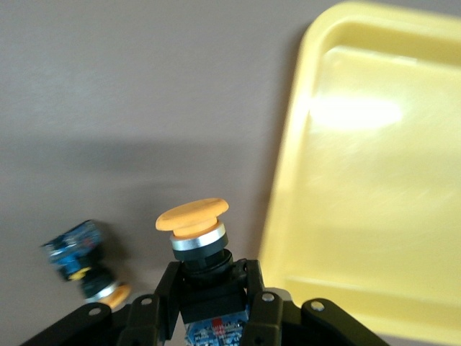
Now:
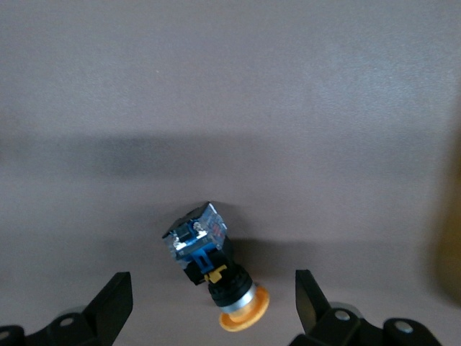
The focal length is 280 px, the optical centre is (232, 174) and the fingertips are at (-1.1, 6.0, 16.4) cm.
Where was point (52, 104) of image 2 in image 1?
out of view
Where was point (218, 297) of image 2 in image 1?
[82, 291]
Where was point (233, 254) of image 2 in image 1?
[99, 259]
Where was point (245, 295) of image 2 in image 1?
[102, 290]
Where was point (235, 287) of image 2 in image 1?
[95, 284]
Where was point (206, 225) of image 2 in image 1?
[75, 238]
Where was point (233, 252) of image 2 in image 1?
[101, 258]
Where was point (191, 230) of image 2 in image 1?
[63, 241]
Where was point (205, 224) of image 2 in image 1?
[75, 237]
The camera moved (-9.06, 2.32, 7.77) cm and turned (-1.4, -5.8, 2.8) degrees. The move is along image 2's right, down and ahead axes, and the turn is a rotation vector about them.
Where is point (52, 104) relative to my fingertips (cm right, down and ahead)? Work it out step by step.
Same point in image 1: out of view, so can't triangulate
Estimated depth ≈ 19.6 cm
Right of the camera ≈ -12.8 cm
Down from the camera ≈ -4.9 cm
From the fingertips = (right, down, depth) − fingertips = (-12.8, -4.9, 19.6) − (-1.1, 6.0, 16.4) = (-11.7, -10.9, 3.2) cm
Would the fingertips close on that exact spot? no
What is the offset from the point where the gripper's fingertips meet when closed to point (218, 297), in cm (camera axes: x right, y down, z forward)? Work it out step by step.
Same point in image 1: (82, 291)
Lens distortion: small
With the camera's turn undone = (82, 291) rotated by (1.4, 5.8, -2.8) degrees = (123, 284)
Shift in x = 123 − 218 = -95 px
Pixels from centre = 123 − 232 = -109 px
Depth = (focal length × move right − pixels from centre × move ahead) ÷ shift = (280 × (-9.06) − (-109) × 7.77) ÷ (-95) = (-2536.8 − (-846.93)) ÷ (-95) = -1689.87 ÷ (-95) = 17.8 cm
Right of the camera = (x − centre x) × depth ÷ focal length = (218 − 232) × 17.8 ÷ 280 = -0.9 cm
Down from the camera = (y − centre y) × depth ÷ focal length = (297 − 174) × 17.8 ÷ 280 = 7.8 cm
From the fingertips = (right, down, depth) − fingertips = (-0.9, 7.8, 17.8) − (-1.1, 6.0, 16.4) = (0.2, 1.8, 1.4) cm
Would the fingertips close on that exact spot? no
